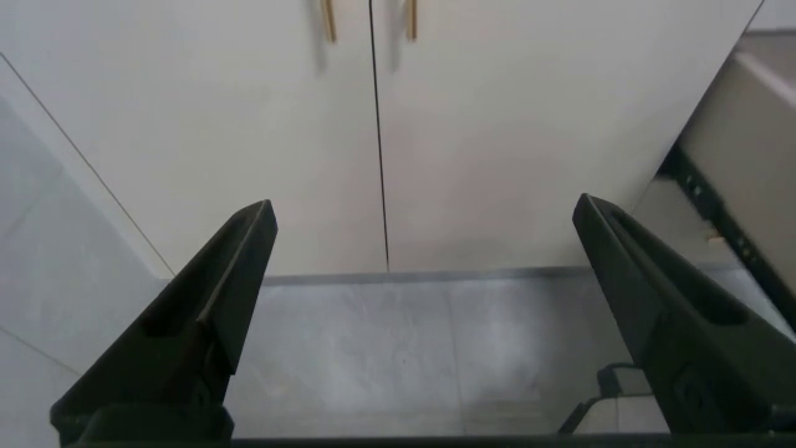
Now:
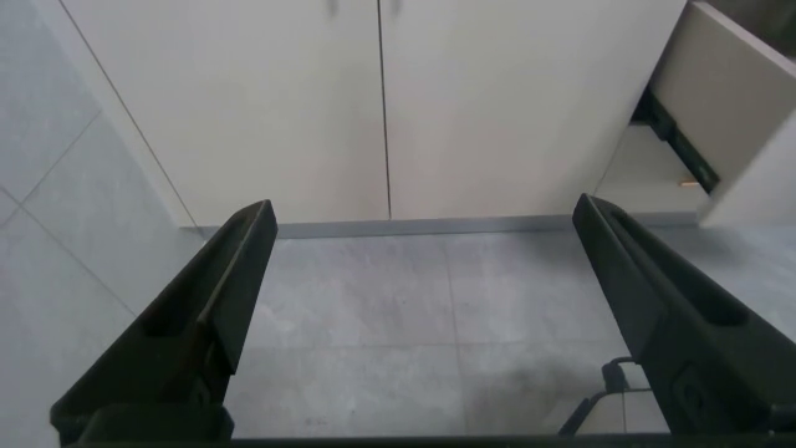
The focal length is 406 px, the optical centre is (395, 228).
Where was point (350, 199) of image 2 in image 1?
[345, 253]
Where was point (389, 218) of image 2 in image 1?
[387, 270]
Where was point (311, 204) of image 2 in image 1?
[302, 258]
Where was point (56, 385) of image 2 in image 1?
out of view
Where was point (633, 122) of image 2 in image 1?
[660, 175]
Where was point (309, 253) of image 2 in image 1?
[301, 302]
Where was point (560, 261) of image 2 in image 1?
[573, 313]
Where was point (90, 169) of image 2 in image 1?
[47, 240]
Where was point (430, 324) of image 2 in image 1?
[433, 388]
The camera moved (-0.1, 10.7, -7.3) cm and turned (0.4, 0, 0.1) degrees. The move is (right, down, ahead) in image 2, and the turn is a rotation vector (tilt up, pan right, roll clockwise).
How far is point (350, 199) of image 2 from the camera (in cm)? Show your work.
In image 1: (345, 253)
Lens distortion: small
Without the rotation = (345, 253) rotated by (-0.4, 0, -0.1) degrees = (345, 256)
Parallax in y = 256 − 199 = 57 px
Pixels from centre = 256 − 228 = 28 px
Depth = (focal length × move down − pixels from centre × move ahead) / parallax = (406 × 10.7 − 28 × (-7.3)) / 57 = (4344.2 − (-204.4)) / 57 = 4548.6 / 57 = 79.8 cm
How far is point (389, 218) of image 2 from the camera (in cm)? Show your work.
In image 1: (387, 270)
Lens distortion: small
Without the rotation = (387, 270) rotated by (-0.4, 0, -0.1) degrees = (387, 273)
Parallax in y = 273 − 218 = 55 px
Pixels from centre = 273 − 228 = 45 px
Depth = (focal length × move down − pixels from centre × move ahead) / parallax = (406 × 10.7 − 45 × (-7.3)) / 55 = (4344.2 − (-328.5)) / 55 = 4672.7 / 55 = 85.0 cm
